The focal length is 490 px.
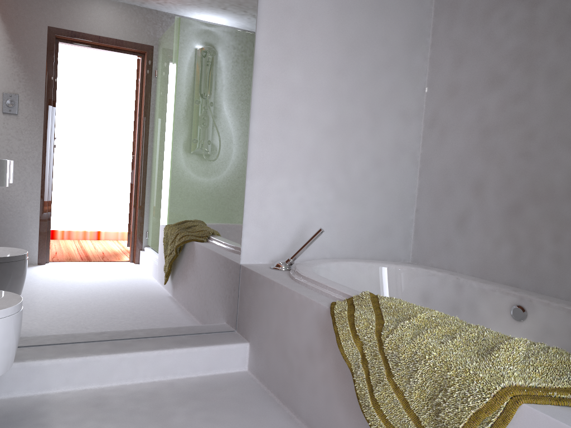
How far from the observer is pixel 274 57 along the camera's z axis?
2345 mm

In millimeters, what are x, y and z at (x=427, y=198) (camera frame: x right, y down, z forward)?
(785, -84, 2724)

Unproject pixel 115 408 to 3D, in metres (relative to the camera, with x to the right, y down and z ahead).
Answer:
(-0.61, 0.70, 1.78)

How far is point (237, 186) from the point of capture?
2.30 metres

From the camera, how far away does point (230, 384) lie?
206 centimetres

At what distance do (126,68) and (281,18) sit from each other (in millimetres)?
780

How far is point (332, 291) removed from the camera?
180 cm

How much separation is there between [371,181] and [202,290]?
1.07 metres

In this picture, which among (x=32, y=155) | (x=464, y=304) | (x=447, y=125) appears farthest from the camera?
(x=447, y=125)

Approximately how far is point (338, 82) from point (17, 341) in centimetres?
182

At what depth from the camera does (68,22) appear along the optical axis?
6.31ft

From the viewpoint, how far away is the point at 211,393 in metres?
1.96

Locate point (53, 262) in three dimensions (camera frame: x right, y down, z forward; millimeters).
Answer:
(-926, 195, 1976)

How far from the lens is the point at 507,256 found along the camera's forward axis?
2253 mm

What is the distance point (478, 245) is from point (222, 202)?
4.10ft

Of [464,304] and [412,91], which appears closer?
[464,304]

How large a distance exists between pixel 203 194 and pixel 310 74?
80cm

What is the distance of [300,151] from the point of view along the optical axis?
2.45m

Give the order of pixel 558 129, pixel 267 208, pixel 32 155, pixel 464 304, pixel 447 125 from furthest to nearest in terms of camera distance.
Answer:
pixel 447 125 > pixel 267 208 > pixel 464 304 > pixel 558 129 > pixel 32 155

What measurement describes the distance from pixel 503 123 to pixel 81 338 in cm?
210

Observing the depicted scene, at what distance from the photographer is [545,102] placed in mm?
2115

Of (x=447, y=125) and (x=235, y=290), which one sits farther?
(x=447, y=125)

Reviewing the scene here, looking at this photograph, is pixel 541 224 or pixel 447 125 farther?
pixel 447 125
